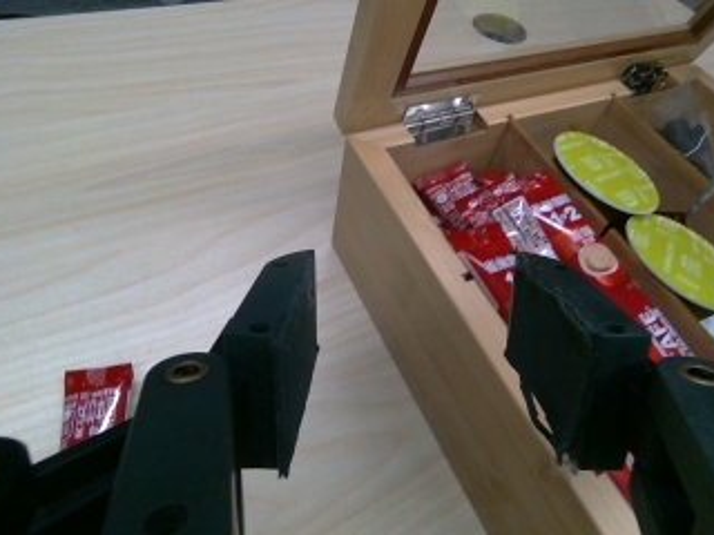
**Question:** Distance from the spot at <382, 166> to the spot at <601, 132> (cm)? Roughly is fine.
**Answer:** They're about 14 centimeters apart.

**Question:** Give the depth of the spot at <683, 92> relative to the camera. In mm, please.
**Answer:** 254 millimeters, roughly.

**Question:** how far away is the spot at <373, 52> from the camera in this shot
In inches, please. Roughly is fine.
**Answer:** Around 7 inches.

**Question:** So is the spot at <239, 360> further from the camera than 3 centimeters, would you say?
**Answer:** Yes.

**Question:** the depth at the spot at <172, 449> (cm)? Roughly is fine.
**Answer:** I'd estimate 6 centimeters.

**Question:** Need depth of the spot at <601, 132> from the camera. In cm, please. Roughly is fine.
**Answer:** The depth is 25 centimeters.

